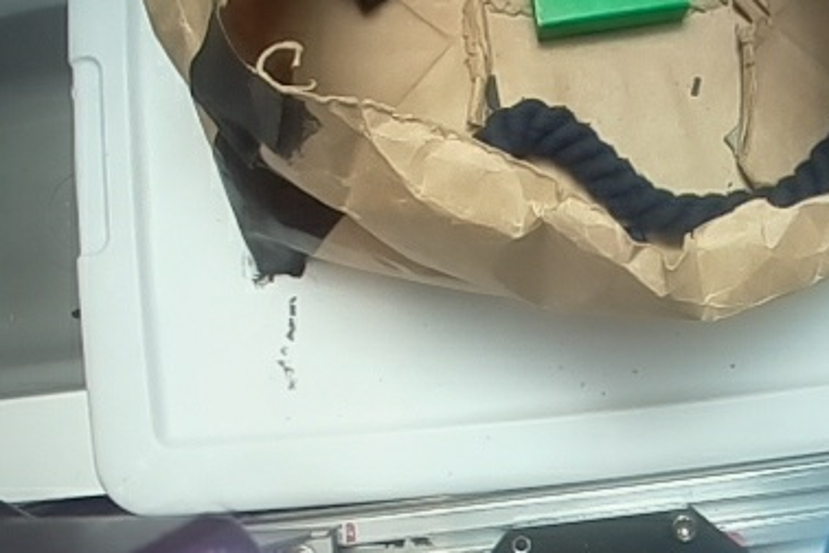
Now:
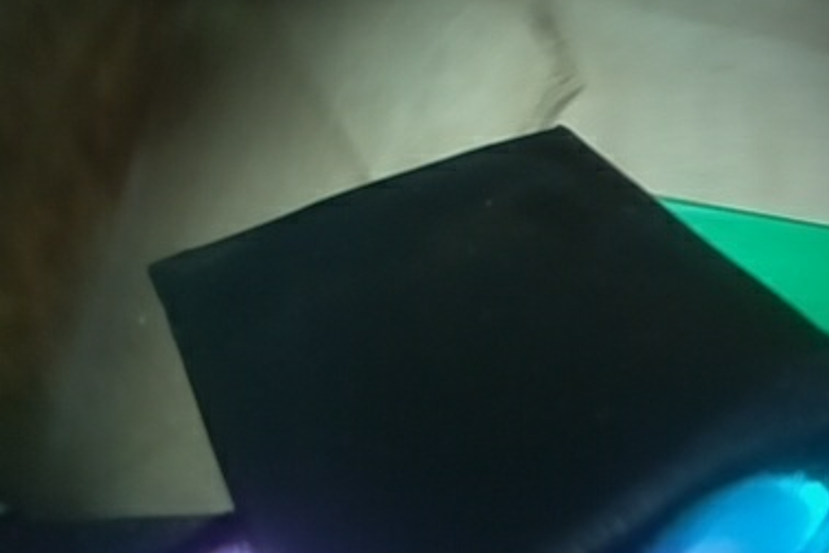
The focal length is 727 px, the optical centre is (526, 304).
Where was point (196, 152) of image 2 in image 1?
[308, 20]
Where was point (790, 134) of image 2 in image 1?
out of view
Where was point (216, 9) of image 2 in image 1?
out of view
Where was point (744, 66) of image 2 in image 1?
out of view
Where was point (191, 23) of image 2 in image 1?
out of view
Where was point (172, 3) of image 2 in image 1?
out of view
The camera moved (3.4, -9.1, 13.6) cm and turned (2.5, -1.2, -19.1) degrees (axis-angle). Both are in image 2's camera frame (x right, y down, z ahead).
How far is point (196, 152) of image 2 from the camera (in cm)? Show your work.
Same point in image 1: (308, 20)
Lens distortion: small
Corrected for the turn = (308, 20) rotated by (-2.5, 1.2, 19.1) degrees = (425, 5)
Parallax in x = 425 − 196 = 229 px
Pixels from centre = 425 − 526 = -101 px
Depth = (focal length × move right − pixels from centre × move ahead) ÷ parallax = (727 × 3.4 − (-101) × 13.6) ÷ 229 = (2471.8 − (-1373.6)) ÷ 229 = 3845.4 ÷ 229 = 16.8 cm
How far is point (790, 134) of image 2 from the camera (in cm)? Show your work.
Same point in image 1: out of view, so can't triangulate
Depth by eye ≈ 16.4 cm
